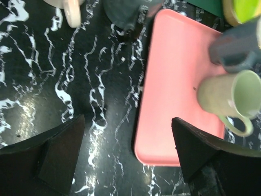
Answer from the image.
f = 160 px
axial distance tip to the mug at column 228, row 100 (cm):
10
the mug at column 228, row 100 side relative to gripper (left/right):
right
